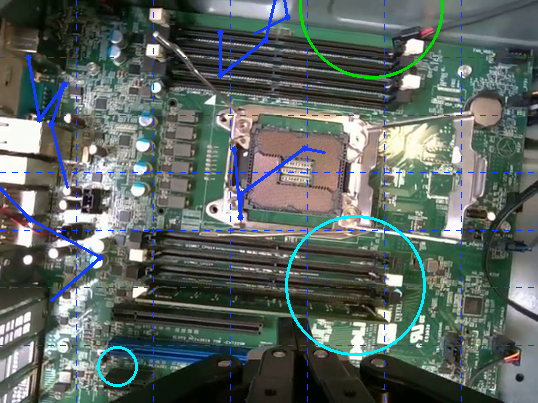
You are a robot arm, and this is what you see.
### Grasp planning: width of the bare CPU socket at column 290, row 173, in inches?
approximately 2.3 inches

